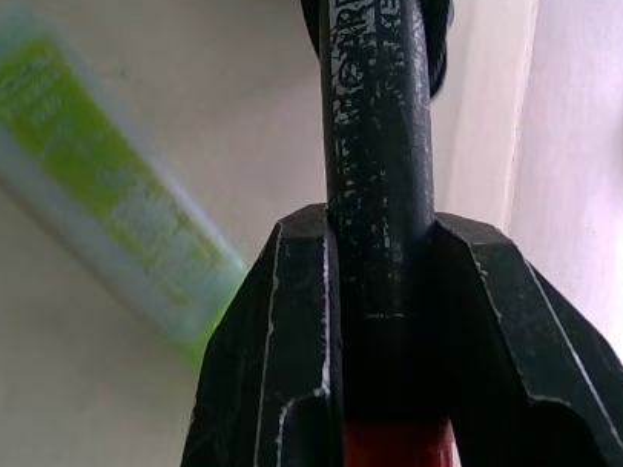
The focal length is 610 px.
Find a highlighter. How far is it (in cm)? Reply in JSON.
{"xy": [80, 169], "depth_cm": 12.6}
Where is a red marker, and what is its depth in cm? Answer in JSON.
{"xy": [373, 122], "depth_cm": 9.2}
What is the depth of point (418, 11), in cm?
10.2
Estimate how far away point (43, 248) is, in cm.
12.2
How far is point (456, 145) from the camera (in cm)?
22.4
